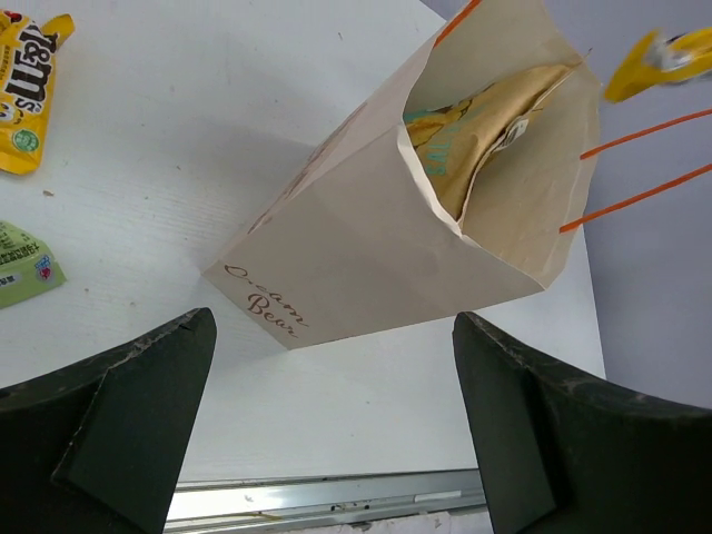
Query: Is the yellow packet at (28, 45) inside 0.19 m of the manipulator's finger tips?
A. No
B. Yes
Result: A.
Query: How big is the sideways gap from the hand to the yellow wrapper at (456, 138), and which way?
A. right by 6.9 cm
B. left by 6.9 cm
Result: A.
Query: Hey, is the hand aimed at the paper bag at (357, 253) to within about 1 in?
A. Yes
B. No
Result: B.
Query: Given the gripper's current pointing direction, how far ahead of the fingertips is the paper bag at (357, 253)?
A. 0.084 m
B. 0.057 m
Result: A.
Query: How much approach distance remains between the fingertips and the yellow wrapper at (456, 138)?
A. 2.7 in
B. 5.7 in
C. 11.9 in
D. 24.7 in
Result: B.
